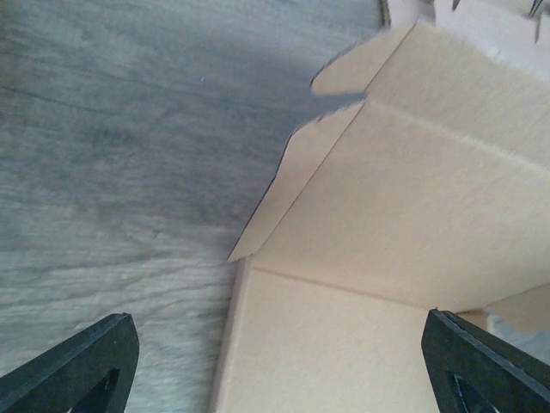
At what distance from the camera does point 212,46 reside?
0.978 ft

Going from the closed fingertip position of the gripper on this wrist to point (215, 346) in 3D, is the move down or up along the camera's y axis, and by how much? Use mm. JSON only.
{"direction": "down", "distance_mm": 56}

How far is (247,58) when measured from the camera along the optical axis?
308 mm

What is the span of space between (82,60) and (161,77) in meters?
0.057

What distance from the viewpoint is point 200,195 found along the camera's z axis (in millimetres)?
251

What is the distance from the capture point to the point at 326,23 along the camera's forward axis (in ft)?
1.180

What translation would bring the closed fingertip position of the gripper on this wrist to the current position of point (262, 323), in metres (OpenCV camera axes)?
(-0.012, 0.046, 0.143)

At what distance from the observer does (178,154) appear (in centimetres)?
25.5

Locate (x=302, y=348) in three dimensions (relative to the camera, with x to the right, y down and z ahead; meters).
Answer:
(0.018, 0.100, 0.241)

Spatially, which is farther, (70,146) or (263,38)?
(263,38)

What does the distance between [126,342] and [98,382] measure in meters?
0.013

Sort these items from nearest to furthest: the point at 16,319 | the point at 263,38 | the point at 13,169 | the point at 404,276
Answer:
the point at 16,319, the point at 13,169, the point at 404,276, the point at 263,38

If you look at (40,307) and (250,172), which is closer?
(40,307)

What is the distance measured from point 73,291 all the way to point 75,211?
0.051 meters

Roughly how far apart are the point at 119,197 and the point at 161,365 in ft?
0.373

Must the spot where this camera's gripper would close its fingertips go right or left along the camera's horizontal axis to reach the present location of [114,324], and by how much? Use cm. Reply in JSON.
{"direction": "left", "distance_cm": 4.2}

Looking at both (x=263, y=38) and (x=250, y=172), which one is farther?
(x=263, y=38)

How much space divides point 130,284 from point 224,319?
66mm

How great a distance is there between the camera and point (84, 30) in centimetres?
26.0

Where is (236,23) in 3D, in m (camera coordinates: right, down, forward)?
(-0.039, -0.175, 0.316)

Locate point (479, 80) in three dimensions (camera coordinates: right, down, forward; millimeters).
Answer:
(72, -47, 120)

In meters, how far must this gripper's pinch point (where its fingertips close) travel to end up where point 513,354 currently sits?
0.055

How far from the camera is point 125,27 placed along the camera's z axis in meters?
0.273

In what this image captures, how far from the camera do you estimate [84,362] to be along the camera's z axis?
7.1 cm

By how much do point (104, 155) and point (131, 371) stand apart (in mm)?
184

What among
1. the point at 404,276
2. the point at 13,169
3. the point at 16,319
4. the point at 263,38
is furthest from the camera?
the point at 263,38

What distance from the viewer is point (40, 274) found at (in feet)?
0.659
